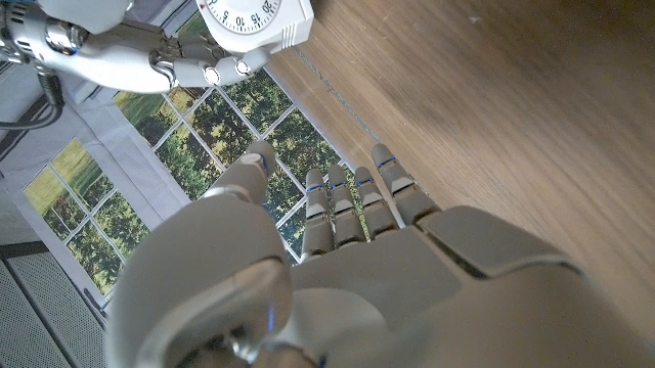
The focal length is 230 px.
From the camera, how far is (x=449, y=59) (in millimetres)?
145

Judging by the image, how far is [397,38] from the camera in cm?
16.9

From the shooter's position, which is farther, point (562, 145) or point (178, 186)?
point (178, 186)

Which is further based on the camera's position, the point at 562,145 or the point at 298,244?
the point at 298,244

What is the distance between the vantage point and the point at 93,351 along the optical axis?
1144mm

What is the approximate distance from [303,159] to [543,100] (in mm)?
544

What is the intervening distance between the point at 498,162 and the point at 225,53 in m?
0.270

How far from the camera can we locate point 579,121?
0.357ft

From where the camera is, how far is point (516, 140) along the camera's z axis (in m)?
0.144

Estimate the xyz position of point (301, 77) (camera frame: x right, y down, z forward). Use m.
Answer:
(-0.041, -0.202, 0.450)

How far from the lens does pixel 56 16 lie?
7.12 inches

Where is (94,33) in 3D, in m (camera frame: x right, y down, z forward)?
(-0.199, -0.125, 0.200)

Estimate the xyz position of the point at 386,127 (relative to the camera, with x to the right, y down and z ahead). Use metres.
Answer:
(0.080, -0.072, 0.288)

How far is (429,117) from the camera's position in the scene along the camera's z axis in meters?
0.201

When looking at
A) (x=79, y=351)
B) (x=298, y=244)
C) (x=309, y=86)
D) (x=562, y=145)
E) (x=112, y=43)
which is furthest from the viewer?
(x=79, y=351)

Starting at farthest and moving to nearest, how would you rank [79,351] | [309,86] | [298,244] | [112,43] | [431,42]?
[79,351], [298,244], [309,86], [112,43], [431,42]

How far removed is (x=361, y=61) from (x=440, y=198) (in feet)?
0.613

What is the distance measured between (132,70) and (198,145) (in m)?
0.484

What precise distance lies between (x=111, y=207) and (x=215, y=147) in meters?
0.357

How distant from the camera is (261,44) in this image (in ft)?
0.709

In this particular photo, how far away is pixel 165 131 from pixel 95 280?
1.510 feet

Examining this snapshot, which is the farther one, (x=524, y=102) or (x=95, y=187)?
(x=95, y=187)

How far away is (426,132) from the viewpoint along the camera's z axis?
22.2 centimetres
